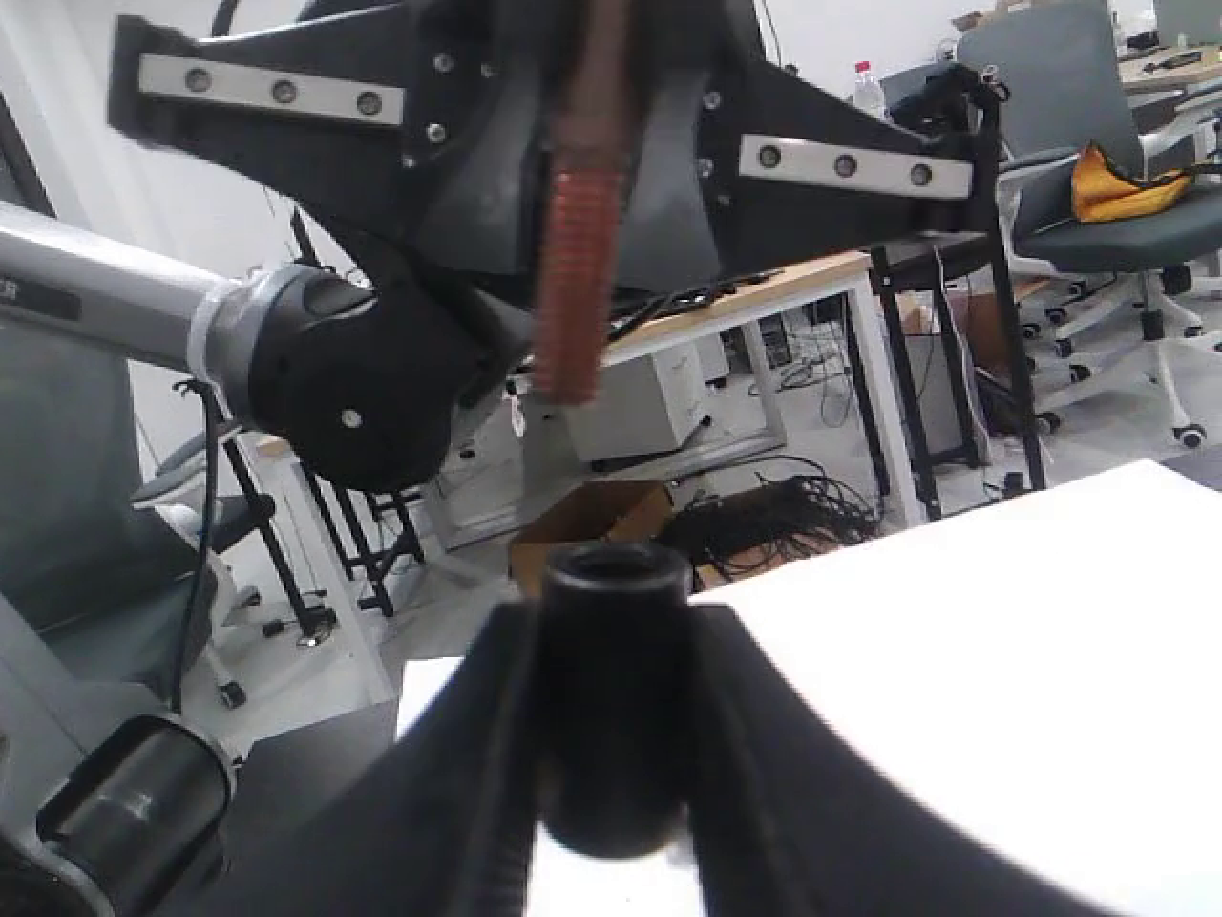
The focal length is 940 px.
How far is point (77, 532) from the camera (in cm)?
191.1
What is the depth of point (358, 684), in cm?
235.3
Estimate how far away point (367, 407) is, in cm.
29.6
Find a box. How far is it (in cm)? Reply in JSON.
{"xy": [604, 511], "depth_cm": 233.2}
